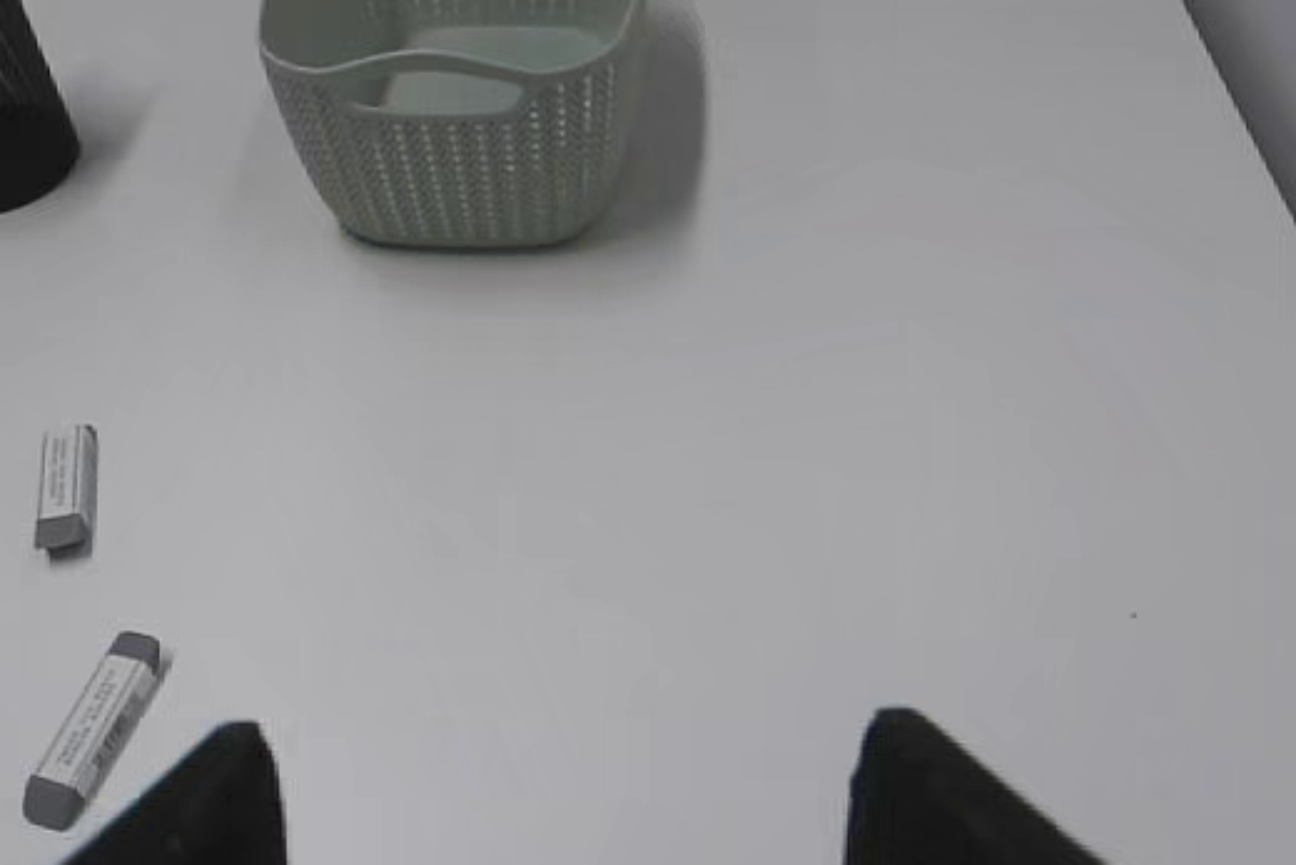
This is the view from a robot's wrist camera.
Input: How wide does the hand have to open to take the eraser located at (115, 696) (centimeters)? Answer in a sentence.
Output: From the image, the width of the eraser located at (115, 696) is estimated at 1.9 centimeters.
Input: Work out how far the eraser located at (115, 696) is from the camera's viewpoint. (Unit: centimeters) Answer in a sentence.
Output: The z-distance from the camera to the eraser located at (115, 696) is 39.0 centimeters.
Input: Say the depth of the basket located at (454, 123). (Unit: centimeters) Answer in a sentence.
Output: Along the camera's viewing axis, the basket located at (454, 123) is 46.5 centimeters out.
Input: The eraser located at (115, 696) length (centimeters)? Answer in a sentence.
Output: Judging from the image, the eraser located at (115, 696) is about 6.5 centimeters long.
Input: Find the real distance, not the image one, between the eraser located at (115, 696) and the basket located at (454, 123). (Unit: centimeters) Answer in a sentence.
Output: The estimated distance from the basket located at (454, 123) to the eraser located at (115, 696) is 24.3 centimeters.
